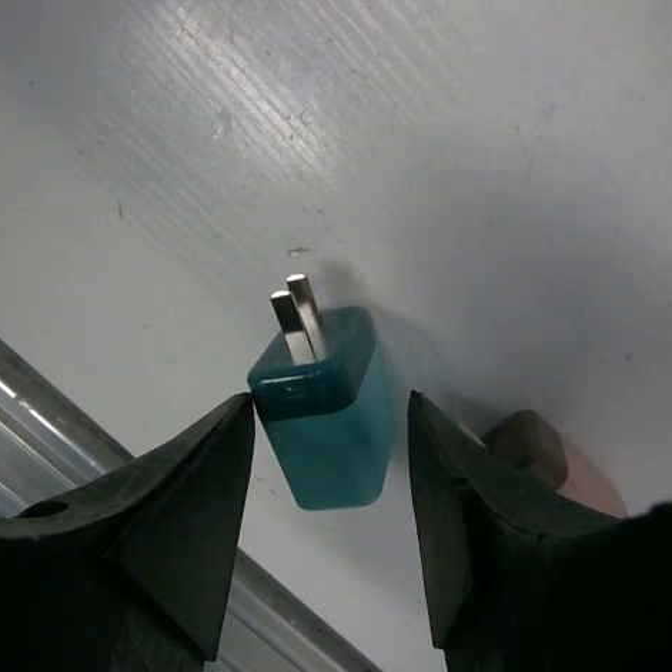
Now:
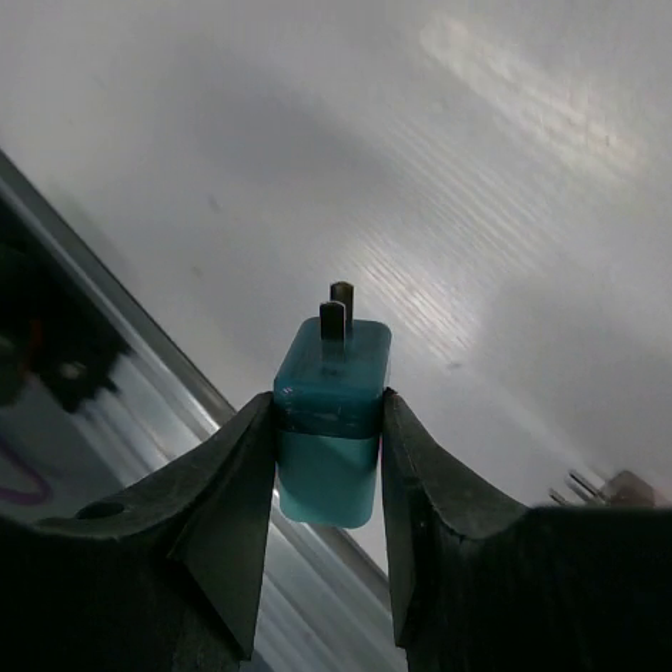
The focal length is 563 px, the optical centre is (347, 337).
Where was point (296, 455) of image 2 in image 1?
on the gripper
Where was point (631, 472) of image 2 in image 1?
[533, 412]
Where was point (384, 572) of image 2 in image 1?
on the gripper
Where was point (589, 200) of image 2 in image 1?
out of view
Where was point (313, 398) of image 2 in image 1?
moved
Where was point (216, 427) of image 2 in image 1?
out of view
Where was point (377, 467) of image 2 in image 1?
on the gripper
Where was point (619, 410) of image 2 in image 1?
[532, 331]
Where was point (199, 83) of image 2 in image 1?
out of view
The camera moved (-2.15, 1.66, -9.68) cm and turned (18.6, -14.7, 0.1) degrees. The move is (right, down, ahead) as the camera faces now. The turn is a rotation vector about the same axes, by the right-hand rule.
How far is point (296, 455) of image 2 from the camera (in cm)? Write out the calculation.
Match in image 1: it moves with the camera, so can't triangulate
Depth ≈ 10.0 cm
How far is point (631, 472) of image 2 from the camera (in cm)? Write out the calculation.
Match in image 1: (533, 412)
Lens distortion: small
With the camera's turn undone = (533, 412) rotated by (-18.6, 14.7, -0.1) degrees = (748, 641)
Parallax in y = 641 - 472 = 169 px
Pixels from centre = 641 - 337 = 304 px
Depth = (focal length × move down - pixels from centre × move ahead) / parallax = (563 × 1.66 - 304 × (-9.68)) / 169 = (934.58 - (-2942.72)) / 169 = 3877.3 / 169 = 22.9 cm
